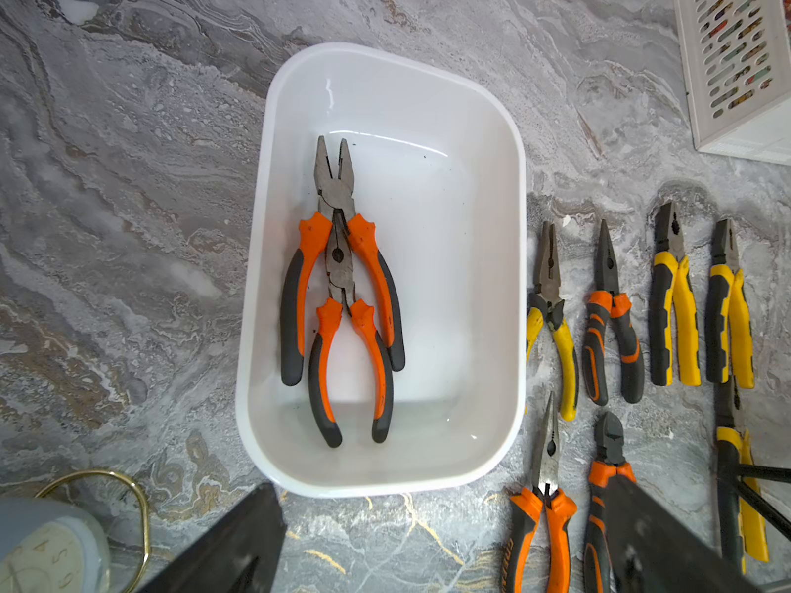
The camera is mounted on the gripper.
To make the wide-spread orange pliers at (337, 231)'s bounding box enclose the front-row pliers at (528, 503) as well, do you extend it on the left or right side?
=> Right
Suppose a light puff of air blows the front-row pliers at (528, 503) slightly toward the camera's right. Do the front-row pliers at (528, 503) and the wide-spread orange pliers at (337, 231) end up further apart or closer together?
=> Further apart
